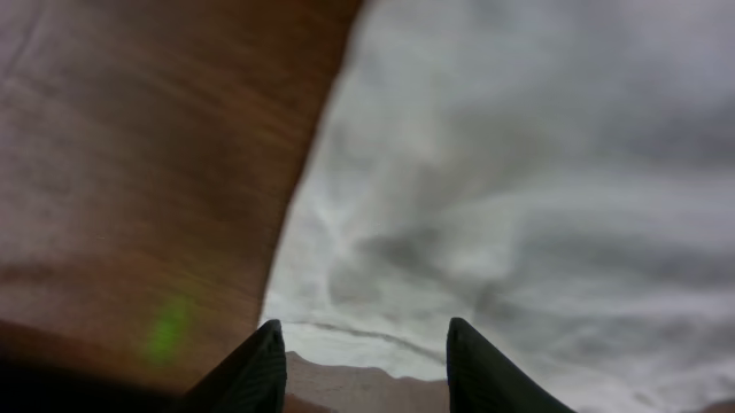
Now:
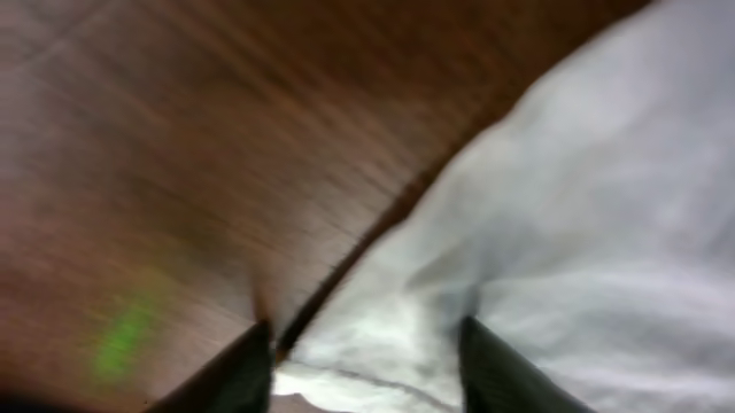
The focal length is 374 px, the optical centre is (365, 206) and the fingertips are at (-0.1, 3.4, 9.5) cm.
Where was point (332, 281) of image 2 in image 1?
[273, 239]
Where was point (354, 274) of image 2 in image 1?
[286, 229]
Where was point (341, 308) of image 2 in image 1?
[288, 262]
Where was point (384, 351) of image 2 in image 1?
[349, 301]
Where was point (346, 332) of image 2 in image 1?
[307, 287]
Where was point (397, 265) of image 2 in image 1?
[321, 216]
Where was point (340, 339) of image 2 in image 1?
[304, 294]
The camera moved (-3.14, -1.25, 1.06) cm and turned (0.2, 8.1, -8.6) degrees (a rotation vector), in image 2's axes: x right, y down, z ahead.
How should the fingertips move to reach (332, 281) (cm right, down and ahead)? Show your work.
In image 1: (273, 239)
Lens distortion: small
With the camera's turn undone = (273, 239) rotated by (-0.2, -8.1, 8.6) degrees = (210, 223)
Disparity in x = 210 − 332 = -122 px
Pixels from centre = 210 − 365 = -155 px
Depth = (focal length × move right − pixels from centre × move ahead) / disparity = (374 × (-3.14) − (-155) × 1.06) / (-122) = (-1174.36 − (-164.3)) / (-122) = -1010.06 / (-122) = 8.3 cm
Right of the camera = (x − centre x) × depth / focal length = (332 − 365) × 8.3 / 374 = -0.7 cm
Down from the camera = (y − centre y) × depth / focal length = (281 − 206) × 8.3 / 374 = 1.7 cm
Offset = (right, down, depth) − fingertips = (-0.7, 1.7, 8.3) − (-0.1, 3.4, 9.5) = (-0.6, -1.7, -1.2) cm
Would closing now pinch that exact spot? no
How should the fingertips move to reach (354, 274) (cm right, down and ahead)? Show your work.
In image 1: (286, 229)
Lens distortion: small
With the camera's turn undone = (286, 229) rotated by (-0.2, -8.1, 8.6) degrees = (226, 215)
Disparity in x = 226 − 354 = -128 px
Pixels from centre = 226 − 365 = -139 px
Depth = (focal length × move right − pixels from centre × move ahead) / disparity = (374 × (-3.14) − (-139) × 1.06) / (-128) = (-1174.36 − (-147.34)) / (-128) = -1027.02 / (-128) = 8.0 cm
Right of the camera = (x − centre x) × depth / focal length = (354 − 365) × 8.0 / 374 = -0.2 cm
Down from the camera = (y − centre y) × depth / focal length = (274 − 206) × 8.0 / 374 = 1.5 cm
Offset = (right, down, depth) − fingertips = (-0.2, 1.5, 8.0) − (-0.1, 3.4, 9.5) = (-0.1, -1.9, -1.5) cm
Would closing now pinch that exact spot? no
